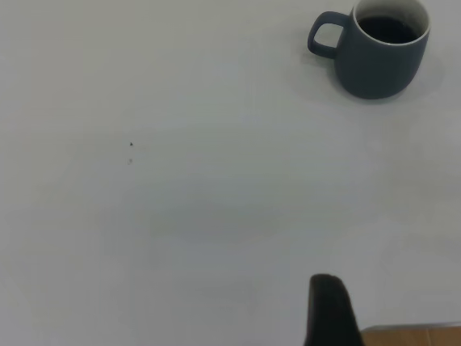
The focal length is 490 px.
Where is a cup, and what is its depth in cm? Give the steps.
Pixel: (380, 53)
Opposite edges: (308, 48), (425, 48)
Span in pixels = 425 - 308 = 117 px
Real span ≈ 13.0 cm
Depth = focal length · real span / span in pixels = 490 · 13.0 / 117 = 54.4 cm
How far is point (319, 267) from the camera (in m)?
0.481
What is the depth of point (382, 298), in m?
0.468
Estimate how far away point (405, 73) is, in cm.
53.5
